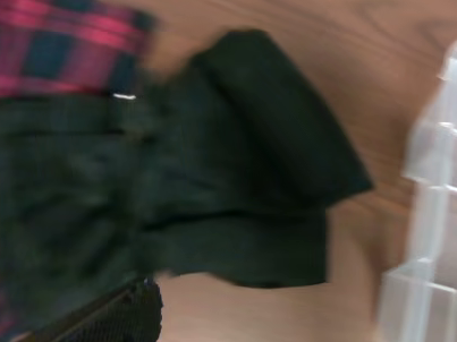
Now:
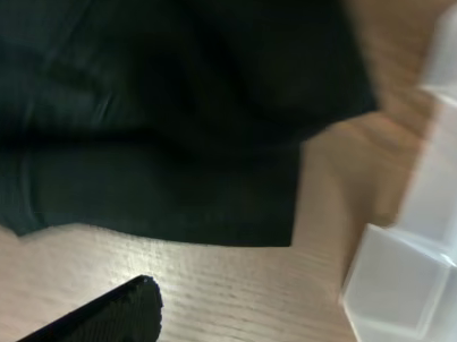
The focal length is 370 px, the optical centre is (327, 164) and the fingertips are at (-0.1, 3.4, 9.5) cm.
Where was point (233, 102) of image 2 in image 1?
[281, 188]
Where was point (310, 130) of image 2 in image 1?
[329, 201]
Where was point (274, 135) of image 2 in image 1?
[307, 205]
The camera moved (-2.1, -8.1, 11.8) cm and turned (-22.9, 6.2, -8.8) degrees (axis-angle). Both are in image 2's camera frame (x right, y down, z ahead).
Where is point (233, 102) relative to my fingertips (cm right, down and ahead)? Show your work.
In image 1: (281, 188)
Lens distortion: small
With the camera's turn undone = (281, 188) rotated by (22.9, -6.2, 8.8) degrees = (244, 23)
Shift in y = 23 - 102 = -79 px
Pixels from centre = 23 - 164 = -141 px
Depth = (focal length * move down - pixels from centre * move ahead) / shift = (370 * (-8.1) - (-141) * 11.8) / (-79) = (-2997 - (-1663.8)) / (-79) = -1333.2 / (-79) = 16.9 cm
Right of the camera = (x - centre x) * depth / focal length = (233 - 327) * 16.9 / 370 = -4.3 cm
Down from the camera = (y - centre y) * depth / focal length = (102 - 164) * 16.9 / 370 = -2.8 cm
Offset = (right, down, depth) - fingertips = (-4.3, -2.8, 16.9) - (-0.1, 3.4, 9.5) = (-4.2, -6.2, 7.4) cm
If I closed now, would that point be between the fingertips? no
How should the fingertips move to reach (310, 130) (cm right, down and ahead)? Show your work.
In image 1: (329, 201)
Lens distortion: small
With the camera's turn undone = (329, 201) rotated by (22.9, -6.2, 8.8) degrees = (294, 46)
Shift in y = 46 - 130 = -84 px
Pixels from centre = 46 - 164 = -118 px
Depth = (focal length * move down - pixels from centre * move ahead) / shift = (370 * (-8.1) - (-118) * 11.8) / (-84) = (-2997 - (-1392.4)) / (-84) = -1604.6 / (-84) = 19.1 cm
Right of the camera = (x - centre x) * depth / focal length = (310 - 327) * 19.1 / 370 = -0.9 cm
Down from the camera = (y - centre y) * depth / focal length = (130 - 164) * 19.1 / 370 = -1.8 cm
Offset = (right, down, depth) - fingertips = (-0.9, -1.8, 19.1) - (-0.1, 3.4, 9.5) = (-0.8, -5.2, 9.6) cm
If I closed now, would that point be between the fingertips? no
